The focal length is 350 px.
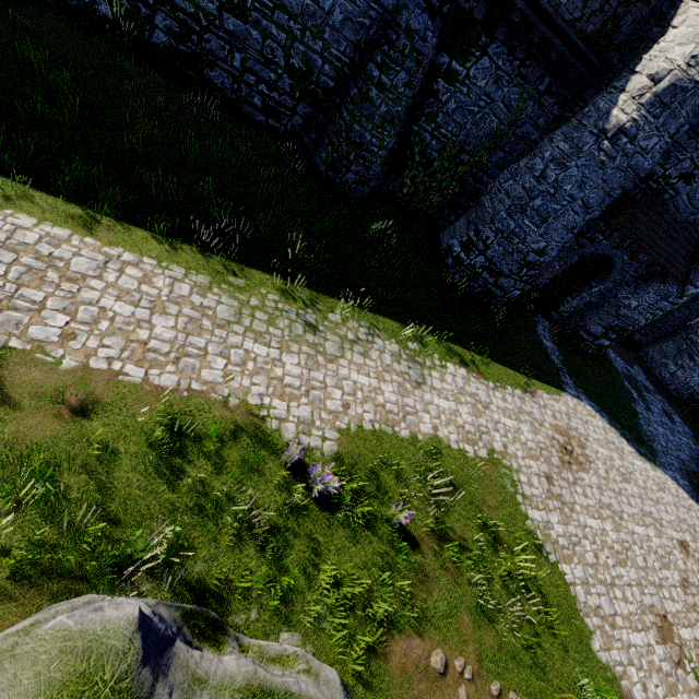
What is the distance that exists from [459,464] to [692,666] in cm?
897

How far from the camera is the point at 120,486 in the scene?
17.2 ft

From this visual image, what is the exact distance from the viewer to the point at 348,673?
5.55m

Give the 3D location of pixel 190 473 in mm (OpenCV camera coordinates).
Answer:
(-2666, 2080, 5863)

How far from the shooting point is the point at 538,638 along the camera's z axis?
7.70 metres

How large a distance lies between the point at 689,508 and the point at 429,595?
15.4 meters

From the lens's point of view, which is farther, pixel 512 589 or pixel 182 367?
pixel 512 589

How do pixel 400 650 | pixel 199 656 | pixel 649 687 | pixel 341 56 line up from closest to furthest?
pixel 199 656 < pixel 400 650 < pixel 649 687 < pixel 341 56

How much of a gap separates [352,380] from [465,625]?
557 cm

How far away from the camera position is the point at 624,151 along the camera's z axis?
11.3m

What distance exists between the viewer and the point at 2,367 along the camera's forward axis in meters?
5.37

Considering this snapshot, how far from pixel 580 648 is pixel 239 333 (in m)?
10.7

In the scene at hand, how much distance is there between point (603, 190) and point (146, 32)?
647 inches

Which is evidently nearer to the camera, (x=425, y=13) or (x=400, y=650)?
(x=400, y=650)

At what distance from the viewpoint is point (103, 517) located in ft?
16.1

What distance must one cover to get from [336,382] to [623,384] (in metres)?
19.2

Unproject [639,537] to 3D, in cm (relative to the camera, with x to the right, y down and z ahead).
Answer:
(978, 636, 1179)

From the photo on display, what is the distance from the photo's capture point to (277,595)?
561 cm

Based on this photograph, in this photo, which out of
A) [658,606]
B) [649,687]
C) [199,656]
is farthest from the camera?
[658,606]

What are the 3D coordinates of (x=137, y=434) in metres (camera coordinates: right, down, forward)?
(-3.43, 1.37, 5.65)

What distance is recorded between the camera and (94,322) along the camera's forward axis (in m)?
6.43

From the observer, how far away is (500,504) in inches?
364

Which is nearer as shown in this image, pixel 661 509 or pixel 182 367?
pixel 182 367
